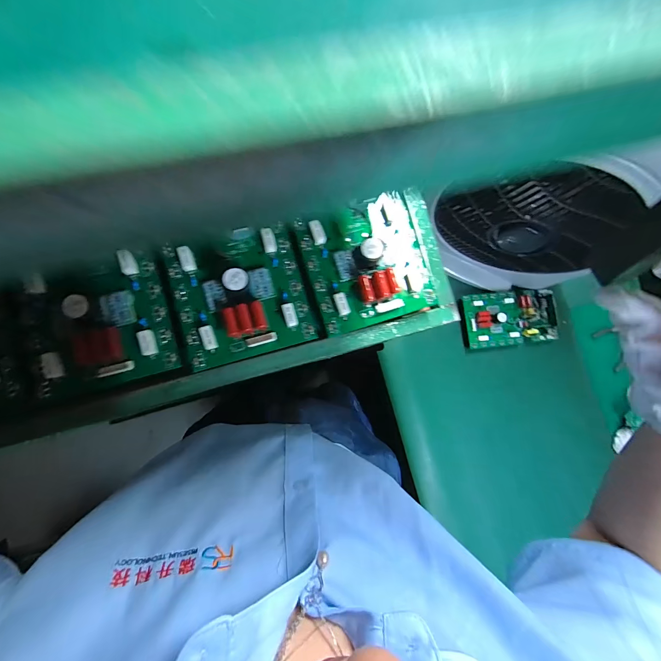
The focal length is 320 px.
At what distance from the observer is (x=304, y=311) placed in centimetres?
32.6

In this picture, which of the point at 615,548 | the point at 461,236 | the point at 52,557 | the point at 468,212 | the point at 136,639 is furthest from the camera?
the point at 461,236

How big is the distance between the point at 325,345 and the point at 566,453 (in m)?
0.652

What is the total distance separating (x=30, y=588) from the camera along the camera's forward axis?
0.198 metres

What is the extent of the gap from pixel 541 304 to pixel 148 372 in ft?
2.678

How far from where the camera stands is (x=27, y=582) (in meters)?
0.200

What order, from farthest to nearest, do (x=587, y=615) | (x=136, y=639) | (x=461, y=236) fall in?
(x=461, y=236), (x=587, y=615), (x=136, y=639)

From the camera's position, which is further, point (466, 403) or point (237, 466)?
point (466, 403)

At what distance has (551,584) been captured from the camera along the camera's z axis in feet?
0.876

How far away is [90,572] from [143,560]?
0.033 metres

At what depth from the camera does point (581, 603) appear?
245 millimetres

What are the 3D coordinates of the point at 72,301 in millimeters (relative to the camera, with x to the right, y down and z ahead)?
(-218, -24, 267)

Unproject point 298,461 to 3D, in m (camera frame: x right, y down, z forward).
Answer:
(-0.032, 0.130, 0.307)

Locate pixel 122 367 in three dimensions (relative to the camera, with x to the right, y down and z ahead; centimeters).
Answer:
(-19.4, 3.5, 29.2)

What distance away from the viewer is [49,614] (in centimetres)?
18.7

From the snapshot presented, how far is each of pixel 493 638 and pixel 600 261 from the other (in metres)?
0.249

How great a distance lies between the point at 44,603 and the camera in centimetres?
19.2

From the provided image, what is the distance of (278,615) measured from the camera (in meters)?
0.175

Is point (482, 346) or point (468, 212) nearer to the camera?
point (468, 212)

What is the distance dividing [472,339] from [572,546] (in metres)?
0.485

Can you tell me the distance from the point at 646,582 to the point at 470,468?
518 millimetres

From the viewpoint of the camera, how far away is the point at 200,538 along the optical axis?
238 millimetres

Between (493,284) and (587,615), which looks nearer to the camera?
(587,615)
